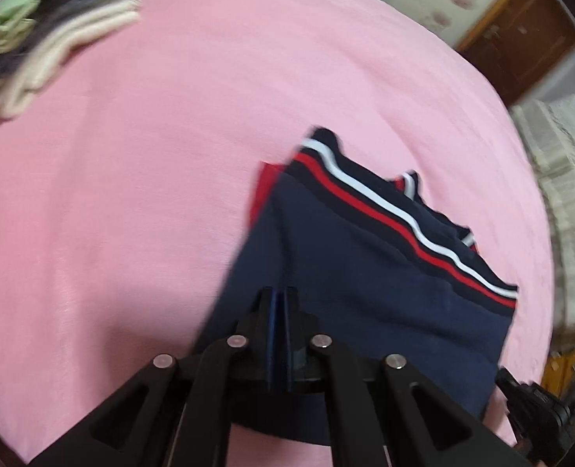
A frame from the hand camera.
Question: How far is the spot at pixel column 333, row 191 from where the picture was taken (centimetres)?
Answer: 14.5

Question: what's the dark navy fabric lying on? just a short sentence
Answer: it's lying on a pink surface.

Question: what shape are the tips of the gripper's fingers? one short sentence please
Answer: they're long and narrow, like thin prongs.

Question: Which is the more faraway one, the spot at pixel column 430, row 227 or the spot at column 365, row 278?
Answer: spot at pixel column 430, row 227

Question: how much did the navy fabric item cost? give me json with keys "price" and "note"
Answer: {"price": null, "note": "can't tell the price from the photo"}

